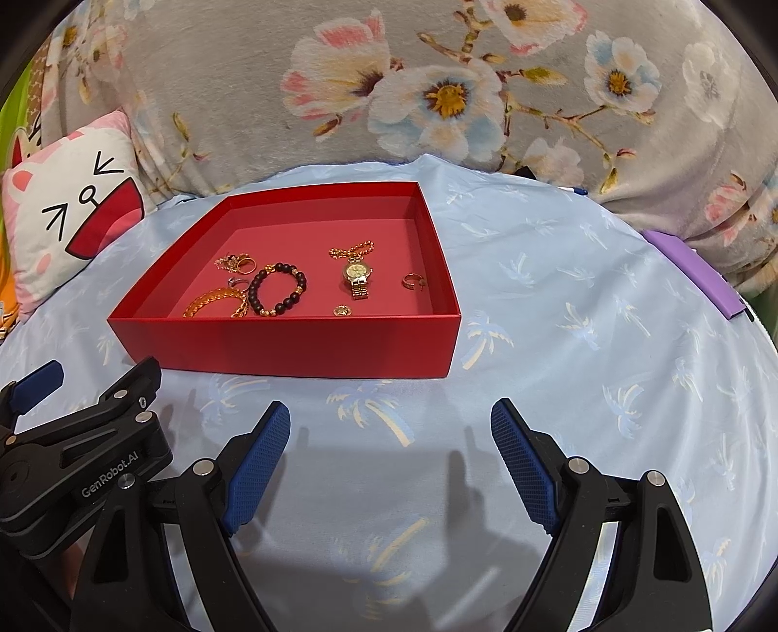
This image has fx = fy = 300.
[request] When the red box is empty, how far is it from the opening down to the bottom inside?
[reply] 47 millimeters
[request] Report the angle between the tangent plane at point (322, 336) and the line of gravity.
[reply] 2 deg
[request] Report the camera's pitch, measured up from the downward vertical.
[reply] 50 deg
